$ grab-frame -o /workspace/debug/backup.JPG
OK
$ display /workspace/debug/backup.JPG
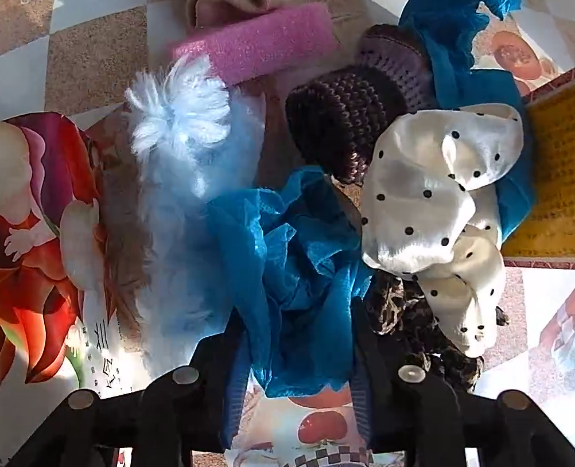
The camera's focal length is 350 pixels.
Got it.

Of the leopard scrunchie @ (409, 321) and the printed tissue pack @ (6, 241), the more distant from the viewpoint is the leopard scrunchie.
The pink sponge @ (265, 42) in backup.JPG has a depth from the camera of 13.0cm.
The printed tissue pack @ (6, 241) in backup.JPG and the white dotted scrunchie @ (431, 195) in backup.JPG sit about 13.4cm from each other.
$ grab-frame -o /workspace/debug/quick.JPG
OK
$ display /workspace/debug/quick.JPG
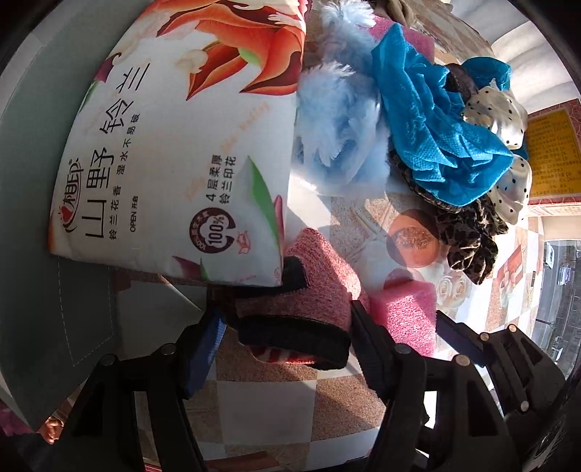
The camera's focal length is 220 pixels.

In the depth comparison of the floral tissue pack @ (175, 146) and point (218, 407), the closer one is the floral tissue pack @ (175, 146).
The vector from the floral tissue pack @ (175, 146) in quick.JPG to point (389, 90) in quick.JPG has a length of 8.6cm.
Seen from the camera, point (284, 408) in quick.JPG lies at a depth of 12.5cm.
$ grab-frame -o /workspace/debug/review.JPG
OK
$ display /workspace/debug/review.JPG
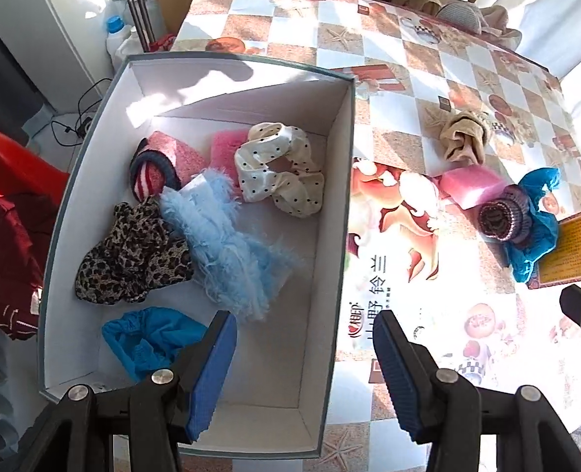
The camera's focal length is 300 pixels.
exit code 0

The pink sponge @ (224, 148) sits 27.3cm from the camera.
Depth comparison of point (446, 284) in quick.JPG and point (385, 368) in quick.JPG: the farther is point (446, 284) in quick.JPG.
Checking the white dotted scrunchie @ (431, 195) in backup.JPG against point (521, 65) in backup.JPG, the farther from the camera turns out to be point (521, 65) in backup.JPG.
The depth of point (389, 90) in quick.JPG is 6.9cm.
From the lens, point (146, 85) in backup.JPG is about 10.0cm away.
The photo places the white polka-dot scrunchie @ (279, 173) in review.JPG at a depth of 26.2cm.
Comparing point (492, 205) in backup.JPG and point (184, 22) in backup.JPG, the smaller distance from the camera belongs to point (492, 205) in backup.JPG.
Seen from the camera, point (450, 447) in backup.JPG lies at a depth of 5.3cm.
